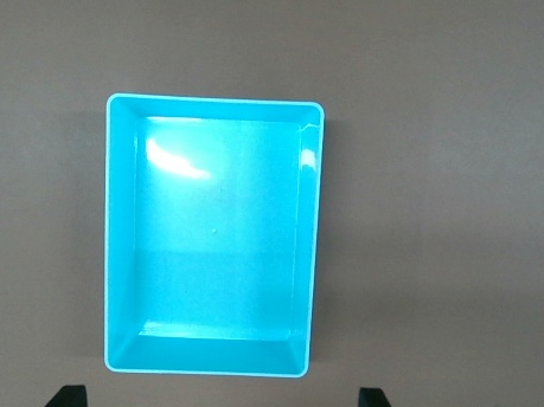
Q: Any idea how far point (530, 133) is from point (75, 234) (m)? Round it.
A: Approximately 0.64 m.
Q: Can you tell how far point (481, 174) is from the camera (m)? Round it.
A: Approximately 0.65 m.
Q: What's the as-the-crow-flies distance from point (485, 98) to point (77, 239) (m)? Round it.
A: Approximately 0.58 m.
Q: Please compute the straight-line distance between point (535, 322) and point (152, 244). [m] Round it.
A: Approximately 0.56 m.
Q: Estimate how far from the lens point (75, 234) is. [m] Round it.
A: Approximately 0.61 m.
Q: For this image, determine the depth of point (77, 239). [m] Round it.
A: Approximately 0.61 m.
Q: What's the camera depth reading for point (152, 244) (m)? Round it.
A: Approximately 0.62 m.
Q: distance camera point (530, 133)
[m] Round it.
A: Approximately 0.65 m.
